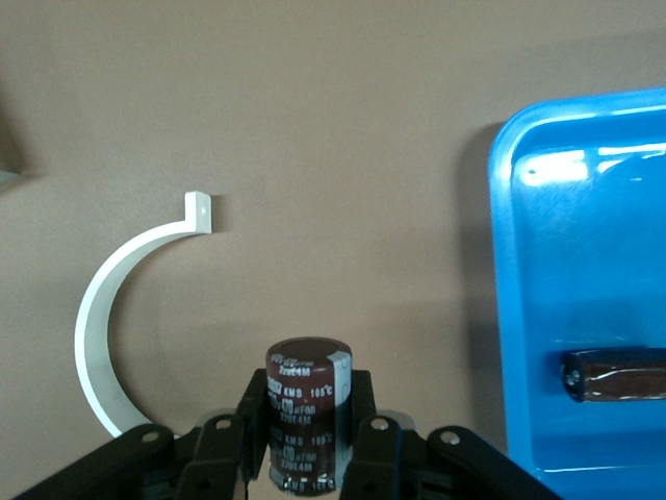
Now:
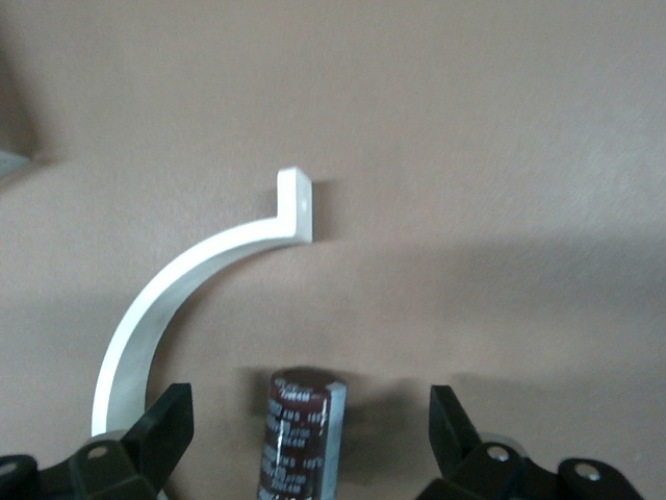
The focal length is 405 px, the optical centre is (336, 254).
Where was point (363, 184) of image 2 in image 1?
[246, 197]
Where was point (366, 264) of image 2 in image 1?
[248, 248]
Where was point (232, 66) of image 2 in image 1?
[158, 115]
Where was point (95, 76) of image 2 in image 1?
[61, 118]
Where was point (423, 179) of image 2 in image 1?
[283, 194]
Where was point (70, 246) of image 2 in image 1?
[48, 237]
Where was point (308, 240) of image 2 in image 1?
[208, 231]
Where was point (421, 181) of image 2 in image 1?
[282, 195]
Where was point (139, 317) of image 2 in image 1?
[99, 283]
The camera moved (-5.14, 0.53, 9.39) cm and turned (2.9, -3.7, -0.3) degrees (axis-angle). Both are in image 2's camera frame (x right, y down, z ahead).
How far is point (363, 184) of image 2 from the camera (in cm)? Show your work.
Match in image 1: (246, 197)
Lens distortion: small
Corrected for the turn = (246, 197) rotated by (-2.9, 3.7, 0.3) degrees = (274, 218)
Parallax in x = 274 - 363 = -89 px
Pixels from centre = 274 - 336 = -62 px
Depth = (focal length · move right - pixels from centre · move ahead) / parallax = (405 · (-5.14) - (-62) · 9.39) / (-89) = (-2081.7 - (-582.18)) / (-89) = -1499.52 / (-89) = 16.8 cm
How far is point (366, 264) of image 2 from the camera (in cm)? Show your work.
Match in image 1: (248, 248)
Lens distortion: small
Corrected for the turn = (248, 248) rotated by (-2.9, 3.7, 0.3) degrees = (275, 268)
Parallax in x = 275 - 366 = -91 px
Pixels from centre = 275 - 336 = -61 px
Depth = (focal length · move right - pixels from centre · move ahead) / parallax = (405 · (-5.14) - (-61) · 9.39) / (-91) = (-2081.7 - (-572.79)) / (-91) = -1508.91 / (-91) = 16.6 cm
